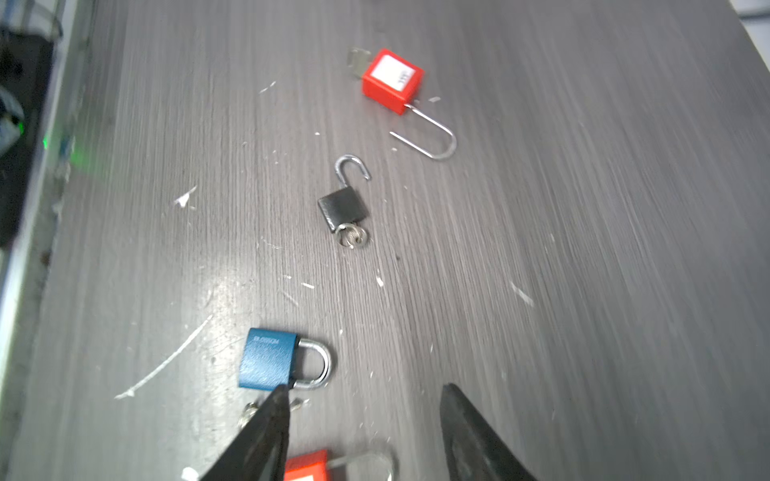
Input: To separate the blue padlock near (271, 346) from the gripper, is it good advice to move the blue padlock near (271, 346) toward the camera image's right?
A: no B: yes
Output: A
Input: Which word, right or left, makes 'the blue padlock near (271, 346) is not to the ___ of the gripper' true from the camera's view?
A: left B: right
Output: B
